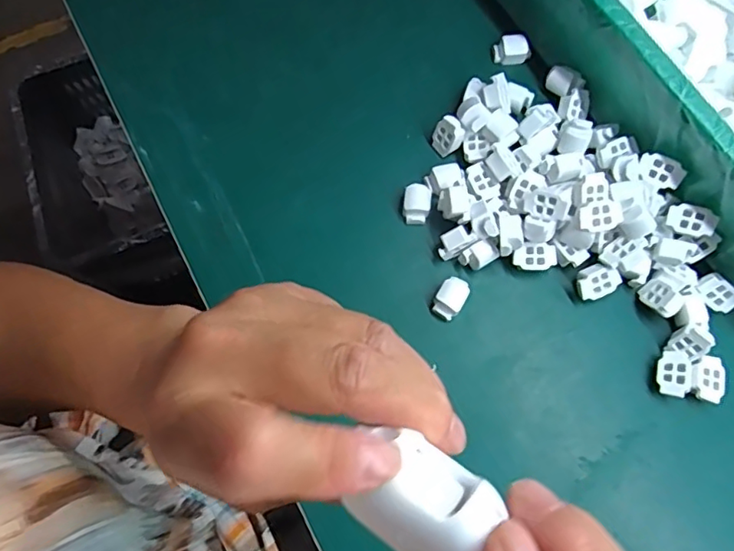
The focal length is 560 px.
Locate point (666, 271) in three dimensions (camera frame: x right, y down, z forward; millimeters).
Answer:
(192, -3, 357)

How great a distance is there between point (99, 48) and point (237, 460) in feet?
1.302

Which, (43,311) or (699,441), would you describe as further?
(699,441)

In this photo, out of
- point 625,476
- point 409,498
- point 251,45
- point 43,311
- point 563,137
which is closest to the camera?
point 409,498

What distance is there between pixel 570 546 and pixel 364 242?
263 millimetres

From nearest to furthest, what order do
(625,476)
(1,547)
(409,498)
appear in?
(409,498) < (1,547) < (625,476)

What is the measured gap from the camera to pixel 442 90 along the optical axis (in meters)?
0.411

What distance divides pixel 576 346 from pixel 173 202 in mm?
286

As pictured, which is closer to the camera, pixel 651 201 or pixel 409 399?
pixel 409 399

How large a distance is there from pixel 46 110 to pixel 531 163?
2.996ft

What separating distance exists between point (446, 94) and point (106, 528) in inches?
13.36

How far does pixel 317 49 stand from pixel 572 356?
0.956 feet

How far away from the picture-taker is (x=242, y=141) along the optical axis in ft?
1.313

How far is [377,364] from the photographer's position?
0.152 meters

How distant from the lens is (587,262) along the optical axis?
0.362 metres

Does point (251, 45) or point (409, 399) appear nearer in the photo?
point (409, 399)

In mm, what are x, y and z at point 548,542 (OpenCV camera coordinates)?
(45, 67, 139)

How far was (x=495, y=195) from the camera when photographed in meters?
0.373

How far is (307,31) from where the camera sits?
1.416 ft

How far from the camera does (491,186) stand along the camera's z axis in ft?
1.227

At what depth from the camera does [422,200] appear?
1.224 ft

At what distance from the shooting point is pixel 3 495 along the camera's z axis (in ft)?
0.655

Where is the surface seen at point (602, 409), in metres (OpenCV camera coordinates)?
(0.146, 0.083, 0.343)
